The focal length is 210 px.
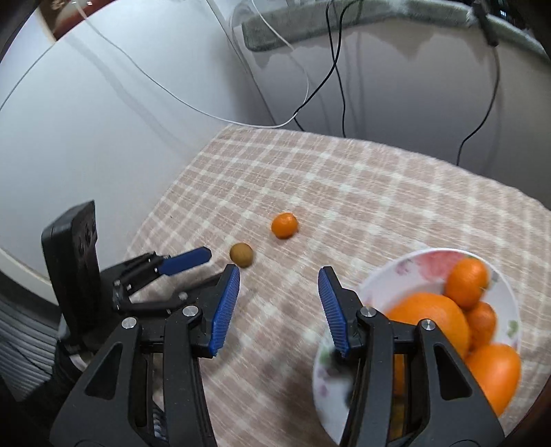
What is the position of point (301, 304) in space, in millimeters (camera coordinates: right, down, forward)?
(22, 78, 179)

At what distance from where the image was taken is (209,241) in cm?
26.1

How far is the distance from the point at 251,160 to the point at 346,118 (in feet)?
0.797

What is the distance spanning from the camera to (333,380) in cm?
11.1

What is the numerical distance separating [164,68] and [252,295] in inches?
16.10

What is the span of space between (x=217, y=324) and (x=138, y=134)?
37.1 centimetres

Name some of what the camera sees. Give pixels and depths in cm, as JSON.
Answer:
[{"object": "white floral plate", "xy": [406, 272], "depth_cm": 13.2}, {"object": "kiwi", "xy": [241, 254], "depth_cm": 21.3}]

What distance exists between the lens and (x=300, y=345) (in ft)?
0.512

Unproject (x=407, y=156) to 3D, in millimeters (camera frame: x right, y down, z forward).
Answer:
(160, -74, 217)

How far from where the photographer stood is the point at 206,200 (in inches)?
12.13

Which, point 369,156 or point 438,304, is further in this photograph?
point 369,156

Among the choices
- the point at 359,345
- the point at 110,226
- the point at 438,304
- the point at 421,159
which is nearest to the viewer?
the point at 359,345

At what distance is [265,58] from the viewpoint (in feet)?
1.211

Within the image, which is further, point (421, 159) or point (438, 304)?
point (421, 159)

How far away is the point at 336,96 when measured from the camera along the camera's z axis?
14.57 inches

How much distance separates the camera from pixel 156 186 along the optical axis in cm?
35.8

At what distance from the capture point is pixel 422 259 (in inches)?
5.08

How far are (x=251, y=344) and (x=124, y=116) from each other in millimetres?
388
